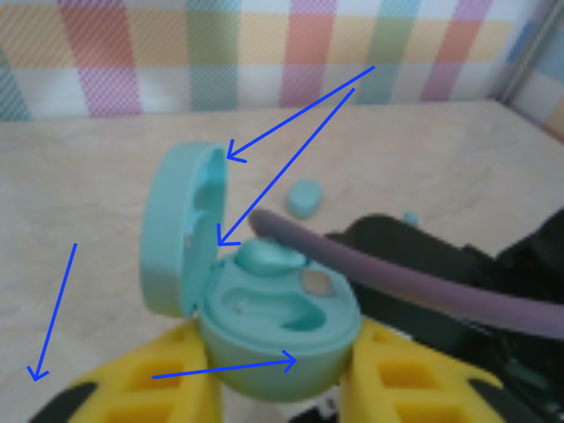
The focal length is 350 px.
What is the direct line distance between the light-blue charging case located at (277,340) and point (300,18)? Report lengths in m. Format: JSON {"value_m": 0.653}
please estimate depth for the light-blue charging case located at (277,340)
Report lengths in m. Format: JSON {"value_m": 0.067}
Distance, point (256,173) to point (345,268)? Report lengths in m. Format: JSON {"value_m": 0.450}
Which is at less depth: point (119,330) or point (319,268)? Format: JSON {"value": "point (319,268)"}
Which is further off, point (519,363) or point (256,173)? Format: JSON {"value": "point (256,173)"}
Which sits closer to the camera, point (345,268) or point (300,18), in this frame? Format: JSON {"value": "point (345,268)"}
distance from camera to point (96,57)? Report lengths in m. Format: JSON {"value_m": 0.545}
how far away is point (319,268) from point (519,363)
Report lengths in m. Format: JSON {"value_m": 0.077}
